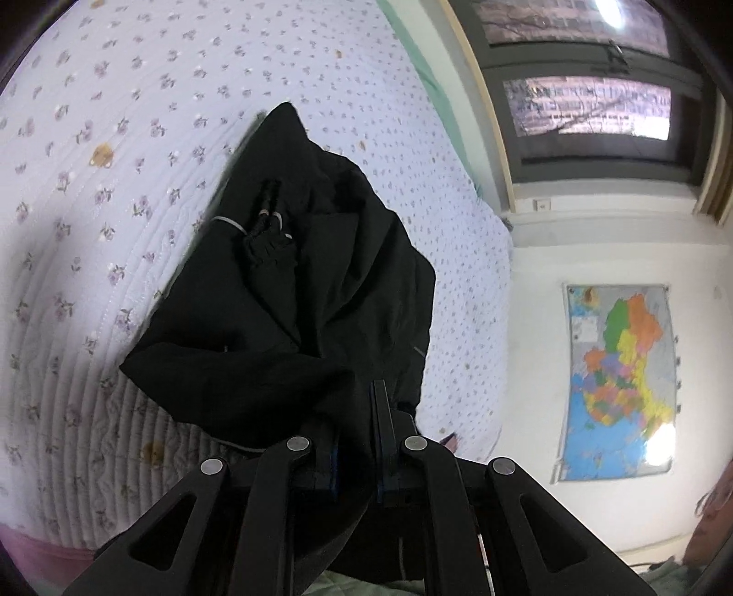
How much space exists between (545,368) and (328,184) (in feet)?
3.99

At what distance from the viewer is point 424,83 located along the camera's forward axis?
0.63m

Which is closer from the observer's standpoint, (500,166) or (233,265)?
(233,265)

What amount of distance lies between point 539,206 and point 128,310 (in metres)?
1.46

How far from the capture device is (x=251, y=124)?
0.791ft

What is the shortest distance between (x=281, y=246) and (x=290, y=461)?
0.641 feet

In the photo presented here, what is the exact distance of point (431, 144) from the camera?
2.367 ft

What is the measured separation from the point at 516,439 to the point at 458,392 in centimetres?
51.2

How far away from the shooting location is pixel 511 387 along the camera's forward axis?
1107 mm

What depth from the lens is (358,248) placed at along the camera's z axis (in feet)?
0.94

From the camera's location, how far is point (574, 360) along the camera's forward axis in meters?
0.99

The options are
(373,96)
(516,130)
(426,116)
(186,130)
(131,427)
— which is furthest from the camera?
(516,130)

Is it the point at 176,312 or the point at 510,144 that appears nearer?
the point at 176,312

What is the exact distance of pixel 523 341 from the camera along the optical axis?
1152mm

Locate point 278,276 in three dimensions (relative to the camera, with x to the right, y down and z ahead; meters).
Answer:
(-0.070, -0.029, 0.231)

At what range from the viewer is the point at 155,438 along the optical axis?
6.17 inches

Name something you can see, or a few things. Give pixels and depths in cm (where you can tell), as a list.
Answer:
- large black jacket (302, 294): 25.1 cm
- window (590, 105)
- wall map (618, 380)
- flowered white bed quilt (92, 183)

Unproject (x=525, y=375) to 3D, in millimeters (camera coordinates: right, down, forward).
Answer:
(738, 289, 1092)
